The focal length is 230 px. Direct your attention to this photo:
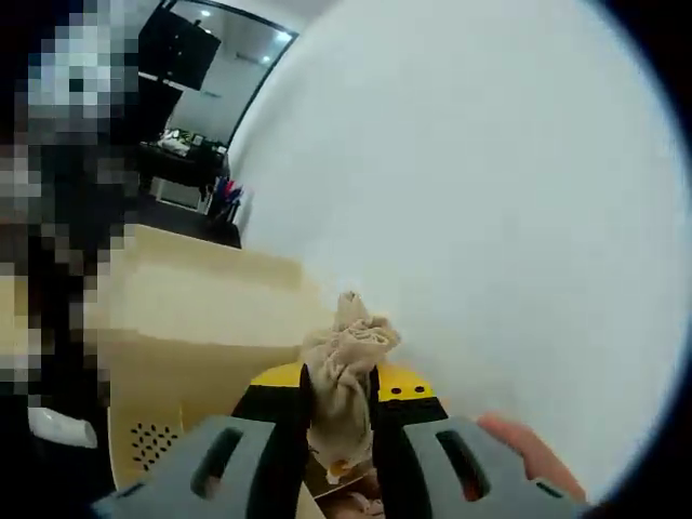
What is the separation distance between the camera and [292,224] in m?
0.33

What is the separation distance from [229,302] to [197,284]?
0.109 ft

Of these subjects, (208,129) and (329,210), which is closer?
(329,210)

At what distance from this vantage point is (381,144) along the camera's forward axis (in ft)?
0.70

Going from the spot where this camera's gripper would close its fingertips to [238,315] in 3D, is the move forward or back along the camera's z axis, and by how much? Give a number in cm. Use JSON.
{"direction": "forward", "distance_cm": 3.3}

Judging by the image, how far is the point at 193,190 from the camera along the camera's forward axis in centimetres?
194.0

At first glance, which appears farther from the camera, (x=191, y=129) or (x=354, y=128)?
(x=191, y=129)

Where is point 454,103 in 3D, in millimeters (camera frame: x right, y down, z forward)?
(97, -136, 149)

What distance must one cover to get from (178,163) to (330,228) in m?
1.22

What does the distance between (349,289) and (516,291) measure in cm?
14.2

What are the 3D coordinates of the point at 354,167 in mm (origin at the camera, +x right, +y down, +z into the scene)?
(12, -102, 243)

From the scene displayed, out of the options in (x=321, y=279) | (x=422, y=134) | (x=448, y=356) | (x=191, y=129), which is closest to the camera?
(x=448, y=356)

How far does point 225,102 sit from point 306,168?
92.17 inches

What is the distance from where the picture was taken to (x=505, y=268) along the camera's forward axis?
4.27 inches

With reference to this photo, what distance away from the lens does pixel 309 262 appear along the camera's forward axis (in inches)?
10.71

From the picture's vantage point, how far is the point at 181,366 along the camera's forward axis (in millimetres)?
112

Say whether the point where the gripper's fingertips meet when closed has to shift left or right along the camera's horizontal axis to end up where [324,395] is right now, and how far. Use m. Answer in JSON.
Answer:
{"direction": "left", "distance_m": 0.020}

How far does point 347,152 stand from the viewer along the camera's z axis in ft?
0.85

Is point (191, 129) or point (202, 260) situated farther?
point (191, 129)

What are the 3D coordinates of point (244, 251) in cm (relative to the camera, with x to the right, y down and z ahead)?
(-11.0, -0.8, 23.9)

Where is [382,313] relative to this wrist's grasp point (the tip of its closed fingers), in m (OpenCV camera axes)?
(0.019, -0.012, 0.046)

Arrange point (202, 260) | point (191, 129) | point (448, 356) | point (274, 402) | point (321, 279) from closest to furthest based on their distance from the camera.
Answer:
1. point (274, 402)
2. point (448, 356)
3. point (202, 260)
4. point (321, 279)
5. point (191, 129)

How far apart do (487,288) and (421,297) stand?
0.157 feet

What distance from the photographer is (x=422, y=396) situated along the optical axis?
0.07 meters

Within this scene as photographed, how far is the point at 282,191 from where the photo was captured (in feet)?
1.30

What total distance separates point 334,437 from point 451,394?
0.08 meters

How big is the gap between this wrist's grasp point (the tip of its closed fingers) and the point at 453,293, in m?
0.07
